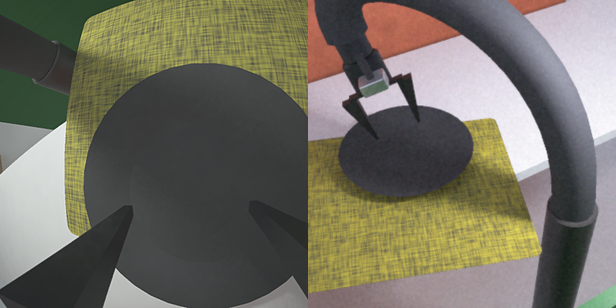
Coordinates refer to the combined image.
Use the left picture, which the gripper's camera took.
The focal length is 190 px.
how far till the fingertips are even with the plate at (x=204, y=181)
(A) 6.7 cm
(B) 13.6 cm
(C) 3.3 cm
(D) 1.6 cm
A
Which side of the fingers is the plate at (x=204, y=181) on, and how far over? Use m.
0.019 m right.
